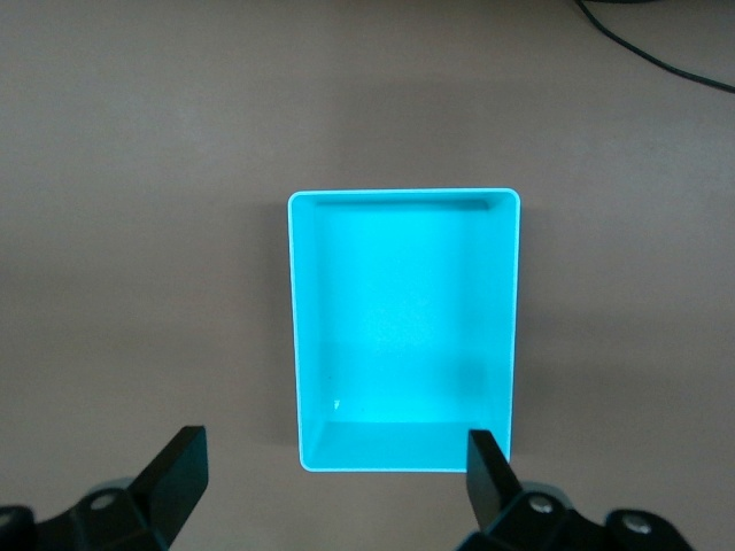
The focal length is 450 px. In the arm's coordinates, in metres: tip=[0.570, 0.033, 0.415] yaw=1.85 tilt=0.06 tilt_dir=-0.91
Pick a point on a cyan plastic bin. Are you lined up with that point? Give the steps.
Cyan plastic bin: at (404, 274)
Going straight down, the gripper lands at: (376, 279)
Gap right in the picture ≈ 0.035 m
Gap up in the picture ≈ 0.006 m
Picture right, in the arm's axes = (cos(yaw), sin(yaw)) = (cos(1.85), sin(1.85)) = (-0.276, 0.961)
Picture up, in the arm's axes = (-sin(yaw), cos(yaw)) = (-0.961, -0.276)
Move = gap right * picture right + gap up * picture up = 0.035 * (-0.276, 0.961) + 0.006 * (-0.961, -0.276) = (-0.015, 0.032) m
New position = tip + move = (0.570, 0.033) + (-0.015, 0.032) = (0.555, 0.065) m
Length of the move = sqrt((-0.015)^2 + 0.032^2) = 0.035 m
Lined up (within 0.02 m)? 0.035 >= 0.02, so no
